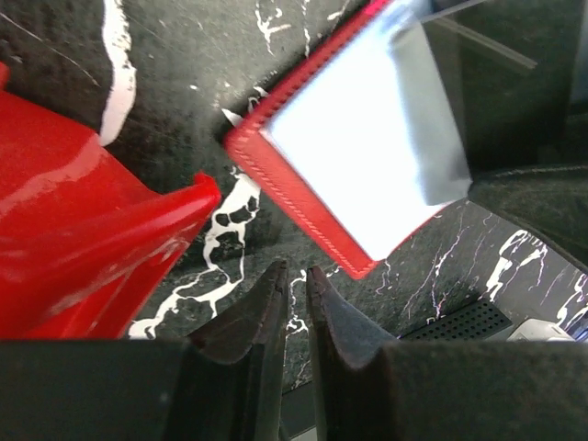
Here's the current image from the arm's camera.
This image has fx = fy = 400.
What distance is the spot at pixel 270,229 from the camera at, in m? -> Maybe 0.154 m.
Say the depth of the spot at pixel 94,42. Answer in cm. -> About 9.7 cm from the camera.
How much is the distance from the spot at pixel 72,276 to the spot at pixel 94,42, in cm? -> Around 6.6 cm.
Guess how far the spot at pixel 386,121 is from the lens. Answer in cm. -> Estimated at 13.6 cm.
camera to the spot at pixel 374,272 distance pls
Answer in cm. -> It's 19.9 cm away.
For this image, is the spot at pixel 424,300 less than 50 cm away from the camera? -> Yes
